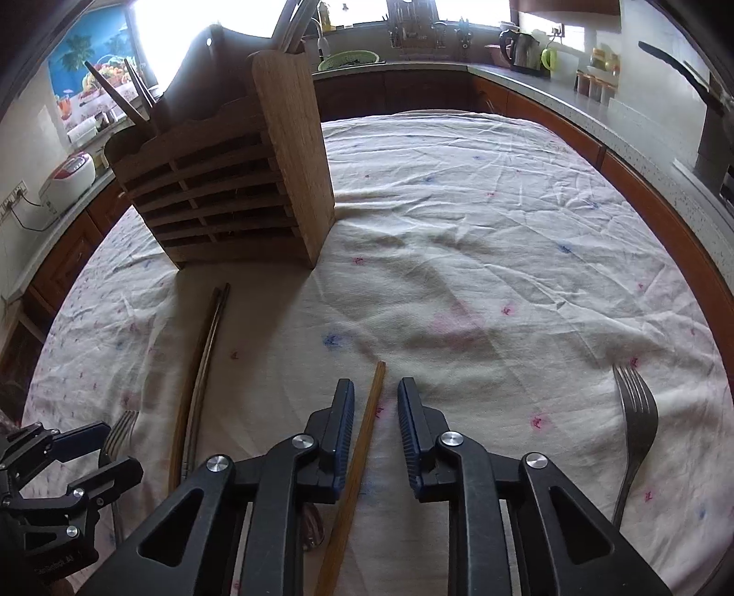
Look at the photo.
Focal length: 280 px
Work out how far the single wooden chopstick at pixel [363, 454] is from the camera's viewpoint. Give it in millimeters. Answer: Roughly 110mm.
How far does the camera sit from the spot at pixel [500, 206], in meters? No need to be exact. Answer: About 0.20m from the camera.
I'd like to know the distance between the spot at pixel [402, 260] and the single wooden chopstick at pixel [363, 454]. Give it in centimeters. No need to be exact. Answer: 12cm
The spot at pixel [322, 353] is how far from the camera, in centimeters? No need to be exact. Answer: 14cm from the camera.
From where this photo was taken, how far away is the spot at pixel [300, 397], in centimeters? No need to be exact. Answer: Approximately 13cm.
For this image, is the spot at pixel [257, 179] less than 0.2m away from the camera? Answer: Yes
